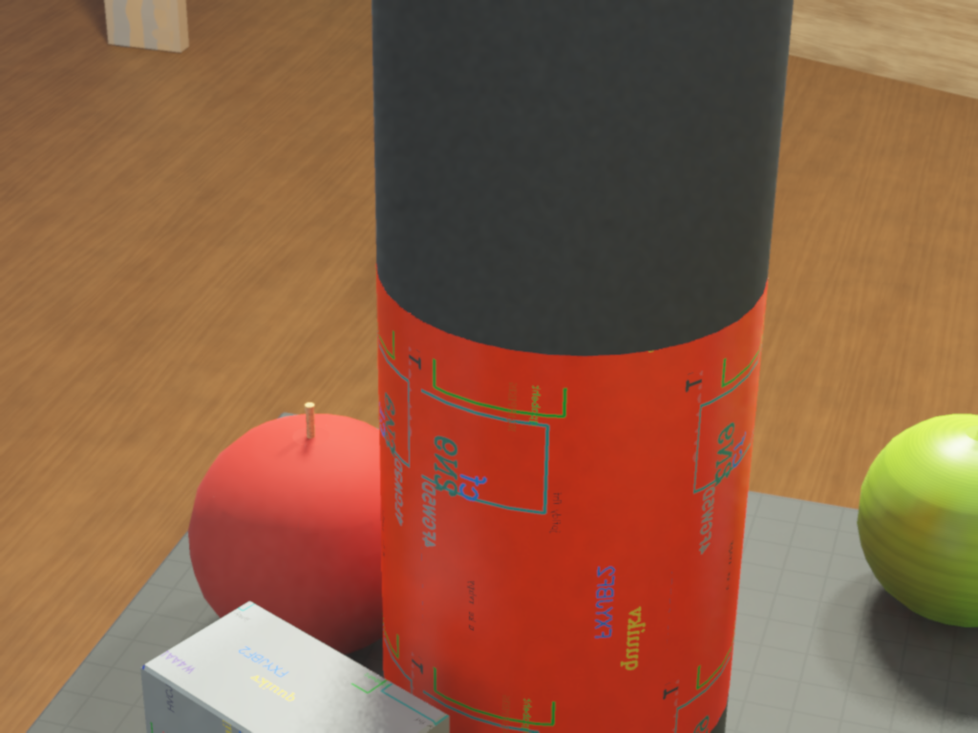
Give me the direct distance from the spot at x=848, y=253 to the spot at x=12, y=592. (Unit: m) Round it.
The Euclidean distance from the spot at x=848, y=253 to the spot at x=12, y=592 measures 1.3 meters.
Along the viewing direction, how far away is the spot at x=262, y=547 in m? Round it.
From the lens, the spot at x=262, y=547 is about 0.5 meters away.
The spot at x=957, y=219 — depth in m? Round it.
The spot at x=957, y=219 has a depth from the camera of 2.7 meters.
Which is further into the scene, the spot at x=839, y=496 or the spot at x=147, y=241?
Of the spot at x=839, y=496 and the spot at x=147, y=241, the one farther from the camera is the spot at x=147, y=241.
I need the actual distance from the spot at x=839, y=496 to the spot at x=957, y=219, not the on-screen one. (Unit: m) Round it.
Between the spot at x=839, y=496 and the spot at x=957, y=219, the distance is 0.8 meters.
